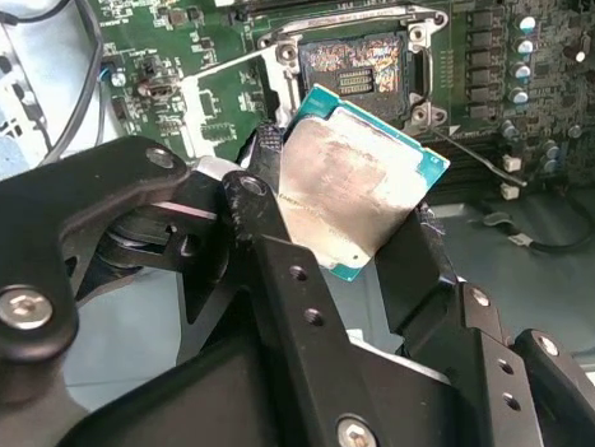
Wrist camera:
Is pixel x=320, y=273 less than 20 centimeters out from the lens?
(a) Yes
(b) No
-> a
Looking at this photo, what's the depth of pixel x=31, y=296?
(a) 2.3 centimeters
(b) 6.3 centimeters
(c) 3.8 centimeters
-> b
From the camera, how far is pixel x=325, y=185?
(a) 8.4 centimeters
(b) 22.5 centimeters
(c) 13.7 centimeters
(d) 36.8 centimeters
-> c
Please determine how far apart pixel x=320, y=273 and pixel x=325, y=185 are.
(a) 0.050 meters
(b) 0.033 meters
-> a
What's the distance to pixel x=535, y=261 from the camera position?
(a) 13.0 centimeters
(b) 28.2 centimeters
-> b
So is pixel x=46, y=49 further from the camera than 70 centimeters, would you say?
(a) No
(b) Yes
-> a
